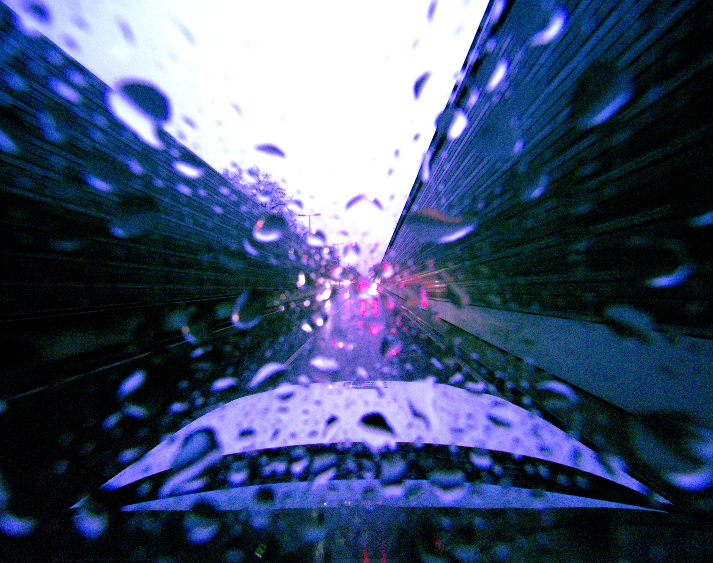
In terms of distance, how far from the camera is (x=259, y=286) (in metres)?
14.1

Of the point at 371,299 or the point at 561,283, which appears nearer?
the point at 561,283

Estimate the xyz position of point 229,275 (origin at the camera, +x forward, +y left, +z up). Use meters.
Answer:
(11.04, 5.49, 0.16)

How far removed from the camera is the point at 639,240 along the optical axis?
8.16 ft

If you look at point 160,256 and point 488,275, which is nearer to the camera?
point 488,275

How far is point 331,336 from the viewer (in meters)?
7.37

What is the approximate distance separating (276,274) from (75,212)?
1149 cm

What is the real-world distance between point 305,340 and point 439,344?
343cm

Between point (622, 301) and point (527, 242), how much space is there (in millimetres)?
1732

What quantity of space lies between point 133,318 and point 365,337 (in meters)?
5.66

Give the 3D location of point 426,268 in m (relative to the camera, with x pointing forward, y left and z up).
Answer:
(11.73, -2.85, 0.51)

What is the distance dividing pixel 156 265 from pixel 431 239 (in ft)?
29.8

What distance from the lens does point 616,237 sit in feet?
8.89

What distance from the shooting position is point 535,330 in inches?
159

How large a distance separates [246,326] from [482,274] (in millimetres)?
10265

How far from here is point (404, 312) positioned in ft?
42.8

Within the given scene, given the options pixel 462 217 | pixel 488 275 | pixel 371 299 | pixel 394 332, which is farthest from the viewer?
pixel 371 299

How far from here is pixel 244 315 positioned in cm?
1177

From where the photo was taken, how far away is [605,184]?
2.82m

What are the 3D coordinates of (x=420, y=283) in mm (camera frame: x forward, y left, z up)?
(13264, -2922, -185)

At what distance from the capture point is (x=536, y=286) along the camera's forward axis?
4.06 metres

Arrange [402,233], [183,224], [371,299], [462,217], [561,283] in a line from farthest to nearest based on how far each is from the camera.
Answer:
1. [371,299]
2. [402,233]
3. [183,224]
4. [462,217]
5. [561,283]

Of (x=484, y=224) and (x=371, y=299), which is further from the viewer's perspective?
(x=371, y=299)
